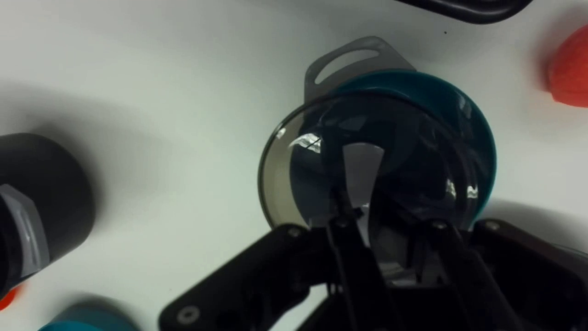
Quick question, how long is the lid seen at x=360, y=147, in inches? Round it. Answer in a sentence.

The overall length of the lid seen at x=360, y=147 works out to 4in.

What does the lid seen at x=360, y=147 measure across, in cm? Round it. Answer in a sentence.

In reality, the lid seen at x=360, y=147 is 6cm wide.

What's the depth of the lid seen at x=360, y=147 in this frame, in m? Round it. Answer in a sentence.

The range from the camera to the lid seen at x=360, y=147 is 0.17m.

